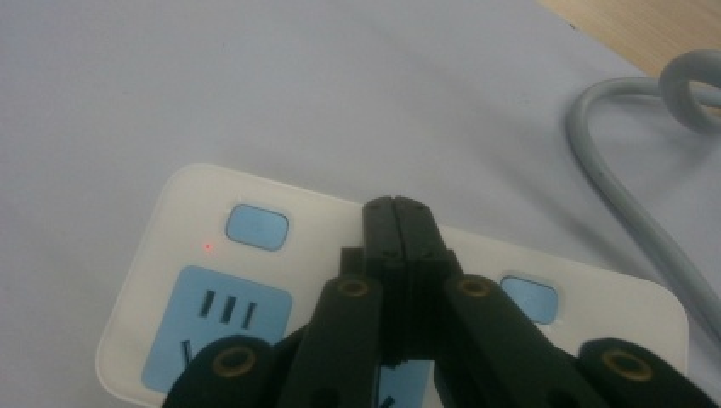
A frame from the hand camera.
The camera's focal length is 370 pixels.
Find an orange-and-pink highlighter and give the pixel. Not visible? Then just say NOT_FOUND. NOT_FOUND
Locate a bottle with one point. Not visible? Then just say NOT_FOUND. NOT_FOUND
